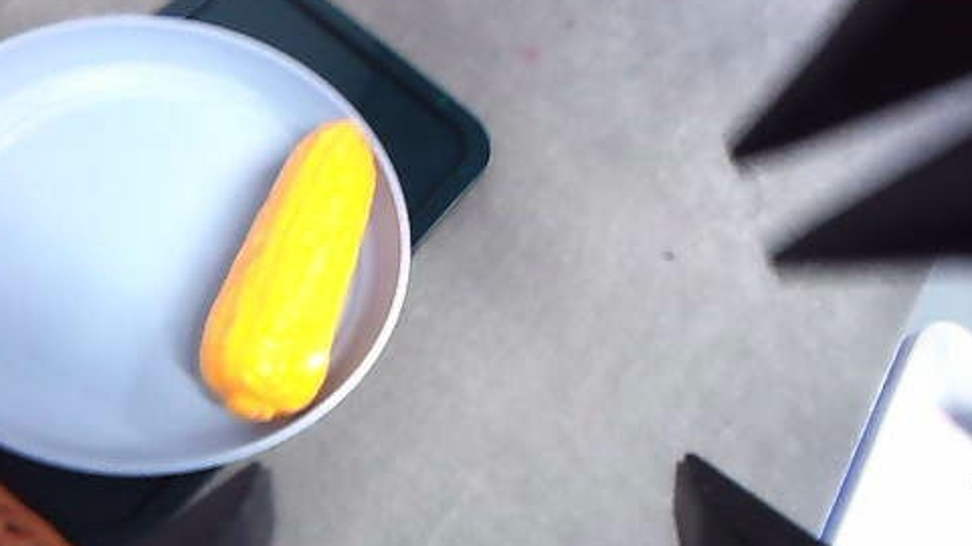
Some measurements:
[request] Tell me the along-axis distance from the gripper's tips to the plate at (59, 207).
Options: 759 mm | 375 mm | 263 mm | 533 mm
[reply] 263 mm
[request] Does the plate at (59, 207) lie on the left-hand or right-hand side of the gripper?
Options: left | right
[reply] left
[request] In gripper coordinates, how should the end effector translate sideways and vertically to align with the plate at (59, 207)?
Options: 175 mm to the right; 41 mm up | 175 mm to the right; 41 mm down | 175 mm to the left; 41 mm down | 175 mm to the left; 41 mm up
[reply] 175 mm to the left; 41 mm down
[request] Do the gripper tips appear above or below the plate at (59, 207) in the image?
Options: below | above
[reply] below
